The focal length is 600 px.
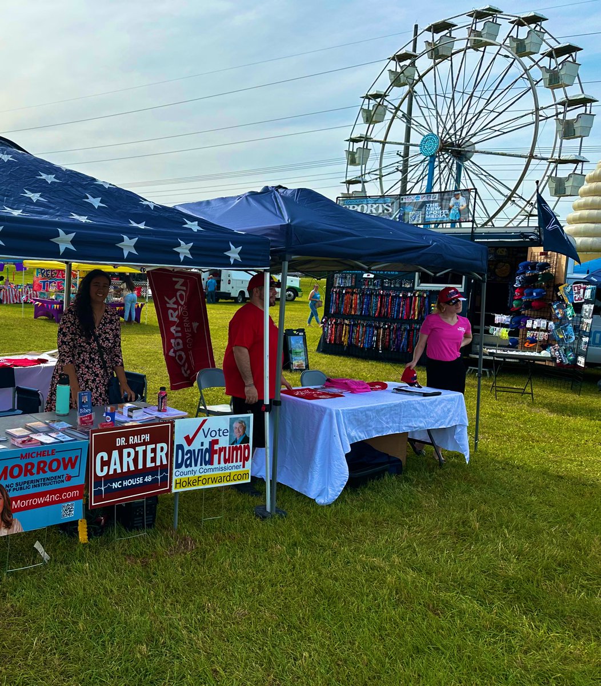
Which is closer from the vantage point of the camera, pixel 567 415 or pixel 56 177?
pixel 56 177

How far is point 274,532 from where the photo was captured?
372cm

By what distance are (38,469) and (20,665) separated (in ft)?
3.12

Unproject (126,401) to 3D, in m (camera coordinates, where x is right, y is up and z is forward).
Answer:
(-1.27, -0.43, 4.40)

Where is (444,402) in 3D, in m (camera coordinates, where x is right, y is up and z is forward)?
(1.18, -0.48, 4.92)

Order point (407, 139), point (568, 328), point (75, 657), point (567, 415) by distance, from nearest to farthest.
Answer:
point (75, 657), point (567, 415), point (568, 328), point (407, 139)

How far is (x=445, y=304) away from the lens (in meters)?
5.32

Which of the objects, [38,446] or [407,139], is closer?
[38,446]

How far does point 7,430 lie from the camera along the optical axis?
10.8ft

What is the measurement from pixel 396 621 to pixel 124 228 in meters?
2.43

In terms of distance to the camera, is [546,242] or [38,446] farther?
[546,242]

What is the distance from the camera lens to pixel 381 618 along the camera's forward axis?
2.87 meters

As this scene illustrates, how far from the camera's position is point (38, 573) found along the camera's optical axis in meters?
3.09

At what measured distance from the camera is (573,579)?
133 inches

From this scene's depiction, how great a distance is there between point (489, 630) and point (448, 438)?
2417 millimetres

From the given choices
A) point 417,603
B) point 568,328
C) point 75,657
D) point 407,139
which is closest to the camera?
point 75,657

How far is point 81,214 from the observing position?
10.9 ft

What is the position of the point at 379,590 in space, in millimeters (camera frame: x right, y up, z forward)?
(406, -1281, 3113)

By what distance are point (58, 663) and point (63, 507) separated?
91 centimetres

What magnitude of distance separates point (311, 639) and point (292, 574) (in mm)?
562

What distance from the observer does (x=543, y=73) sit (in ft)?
51.3

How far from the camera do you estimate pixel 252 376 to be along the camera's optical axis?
4.22 m

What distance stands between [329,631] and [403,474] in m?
2.37
